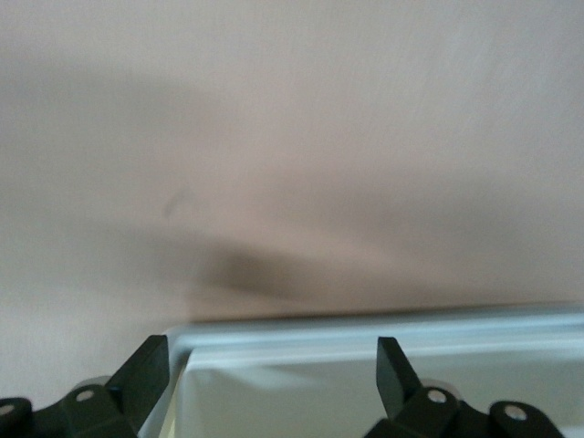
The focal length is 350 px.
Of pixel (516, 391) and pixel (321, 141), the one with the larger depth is pixel (516, 391).
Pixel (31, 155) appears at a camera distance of 17.7 centimetres.
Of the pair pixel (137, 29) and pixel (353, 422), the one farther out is pixel (353, 422).
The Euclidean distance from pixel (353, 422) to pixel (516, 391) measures 10.3 centimetres.
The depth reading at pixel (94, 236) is 19.6 centimetres.
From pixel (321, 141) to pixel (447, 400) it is 12.5 centimetres.
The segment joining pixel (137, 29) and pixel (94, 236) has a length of 11.0 centimetres.
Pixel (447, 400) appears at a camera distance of 10.1 centimetres.
